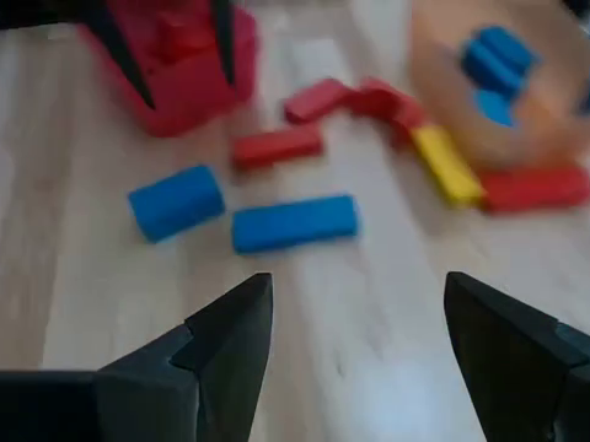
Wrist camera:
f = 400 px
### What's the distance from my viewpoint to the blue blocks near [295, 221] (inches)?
approximately 11.3 in

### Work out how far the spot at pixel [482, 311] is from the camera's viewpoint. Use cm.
approximately 8.0 cm

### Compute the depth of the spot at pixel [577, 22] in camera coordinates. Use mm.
approximately 327 mm

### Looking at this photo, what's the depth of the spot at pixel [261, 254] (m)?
approximately 0.290 m

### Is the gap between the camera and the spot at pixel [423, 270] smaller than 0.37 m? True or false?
true

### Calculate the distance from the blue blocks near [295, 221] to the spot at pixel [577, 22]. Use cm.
approximately 29.9 cm

